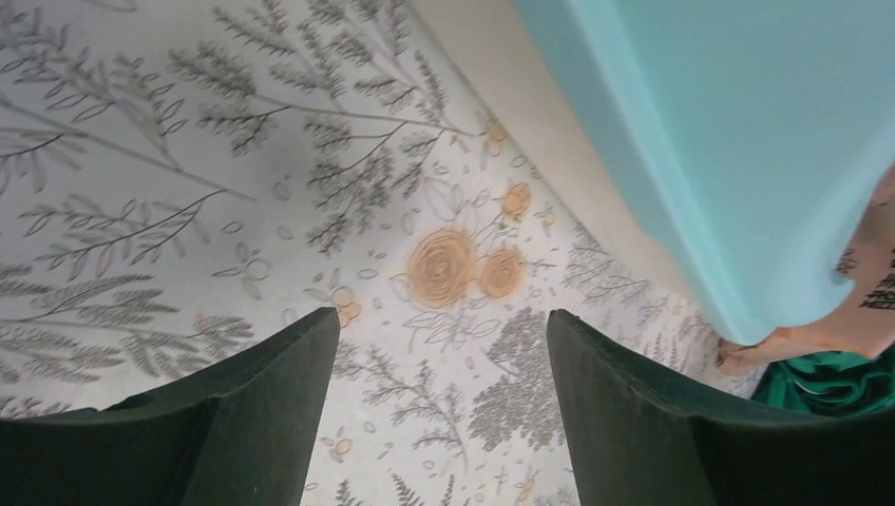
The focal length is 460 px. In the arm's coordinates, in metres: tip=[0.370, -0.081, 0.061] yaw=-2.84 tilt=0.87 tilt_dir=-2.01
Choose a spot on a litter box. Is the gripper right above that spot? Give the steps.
Litter box: pixel (760, 137)
Going straight down, the gripper lands at: (362, 274)
Gap right in the image: about 0.056 m
Gap up in the image: about 0.057 m
Image right, in the arm's axes = (cos(yaw), sin(yaw)) = (cos(-2.84), sin(-2.84)) = (-0.955, -0.297)
Image up, in the arm's axes = (-sin(yaw), cos(yaw)) = (0.297, -0.955)
Move = gap right * image right + gap up * image up = 0.056 * (-0.955, -0.297) + 0.057 * (0.297, -0.955) = (-0.037, -0.071) m
Target = tip + move = (0.370, -0.081) + (-0.037, -0.071) = (0.333, -0.152) m
Length of the move = sqrt((-0.037)^2 + (-0.071)^2) = 0.080 m
Lined up (within 0.02 m)? 0.080 >= 0.02, so no
